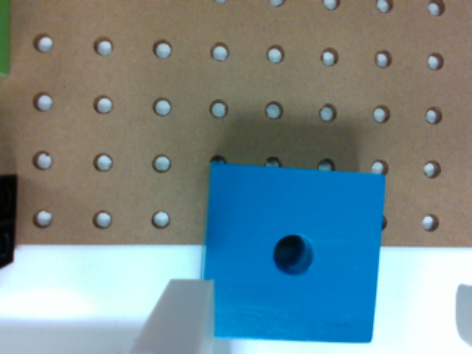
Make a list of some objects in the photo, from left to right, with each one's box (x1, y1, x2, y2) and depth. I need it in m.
brown pegboard: [0, 0, 472, 246]; 0.201 m
green block: [0, 0, 10, 75]; 0.189 m
black plastic part: [0, 176, 18, 268]; 0.187 m
blue block with hole: [202, 162, 385, 342]; 0.200 m

